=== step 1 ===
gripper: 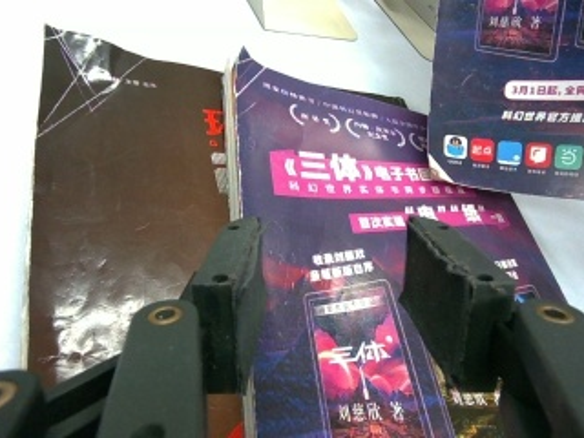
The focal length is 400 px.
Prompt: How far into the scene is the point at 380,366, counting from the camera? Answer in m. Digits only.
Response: 0.146

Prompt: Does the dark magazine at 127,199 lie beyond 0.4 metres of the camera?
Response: Nope

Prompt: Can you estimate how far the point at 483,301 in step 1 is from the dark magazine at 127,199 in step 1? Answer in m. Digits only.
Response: 0.128

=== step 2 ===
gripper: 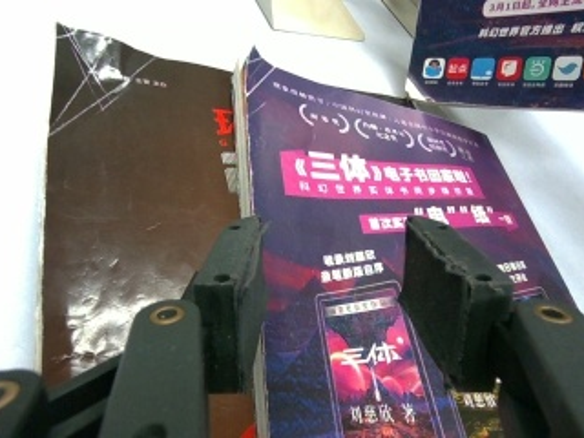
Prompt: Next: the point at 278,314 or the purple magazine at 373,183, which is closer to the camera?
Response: point at 278,314

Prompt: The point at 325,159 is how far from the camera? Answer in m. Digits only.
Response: 0.190

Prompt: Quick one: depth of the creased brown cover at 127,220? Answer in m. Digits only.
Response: 0.145

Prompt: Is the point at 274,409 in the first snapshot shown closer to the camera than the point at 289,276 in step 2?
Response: Yep

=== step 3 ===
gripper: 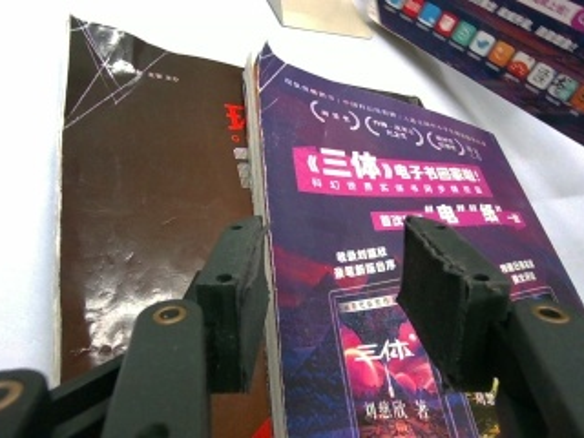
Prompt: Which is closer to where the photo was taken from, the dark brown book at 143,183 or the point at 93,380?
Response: point at 93,380

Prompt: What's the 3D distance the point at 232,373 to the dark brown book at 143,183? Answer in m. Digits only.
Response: 0.099

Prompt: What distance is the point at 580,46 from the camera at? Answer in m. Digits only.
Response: 0.244

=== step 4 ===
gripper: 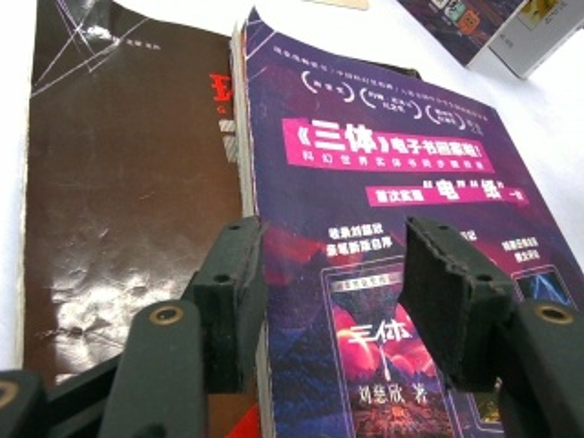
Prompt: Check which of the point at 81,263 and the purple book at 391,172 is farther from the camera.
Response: purple book at 391,172

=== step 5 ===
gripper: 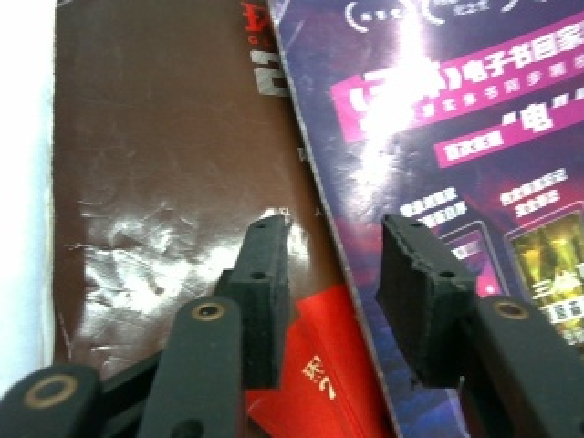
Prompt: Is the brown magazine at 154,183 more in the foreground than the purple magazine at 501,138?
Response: Yep

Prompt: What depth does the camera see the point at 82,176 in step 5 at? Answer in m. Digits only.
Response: 0.110

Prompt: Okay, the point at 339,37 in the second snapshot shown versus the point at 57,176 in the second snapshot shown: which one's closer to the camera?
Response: point at 57,176 in the second snapshot shown

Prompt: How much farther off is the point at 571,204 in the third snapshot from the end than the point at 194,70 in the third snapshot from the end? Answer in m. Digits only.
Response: 0.087

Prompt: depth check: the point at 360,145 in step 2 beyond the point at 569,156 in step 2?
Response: Nope

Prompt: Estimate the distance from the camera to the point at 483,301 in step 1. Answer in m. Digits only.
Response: 0.071

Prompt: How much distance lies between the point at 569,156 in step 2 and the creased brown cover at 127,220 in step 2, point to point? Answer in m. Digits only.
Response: 0.356

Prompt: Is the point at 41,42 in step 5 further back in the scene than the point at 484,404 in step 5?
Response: Yep

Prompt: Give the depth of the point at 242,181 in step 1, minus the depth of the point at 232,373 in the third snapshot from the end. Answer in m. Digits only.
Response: 0.089

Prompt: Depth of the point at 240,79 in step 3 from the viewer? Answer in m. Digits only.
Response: 0.206

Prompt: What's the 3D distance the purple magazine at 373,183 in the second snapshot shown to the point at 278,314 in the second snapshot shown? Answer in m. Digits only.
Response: 0.088

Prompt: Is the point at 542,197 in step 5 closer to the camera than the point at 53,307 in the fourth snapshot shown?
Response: Nope

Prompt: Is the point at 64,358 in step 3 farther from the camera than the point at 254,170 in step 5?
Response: Nope

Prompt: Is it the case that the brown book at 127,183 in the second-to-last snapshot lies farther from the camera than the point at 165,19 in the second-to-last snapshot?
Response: Nope

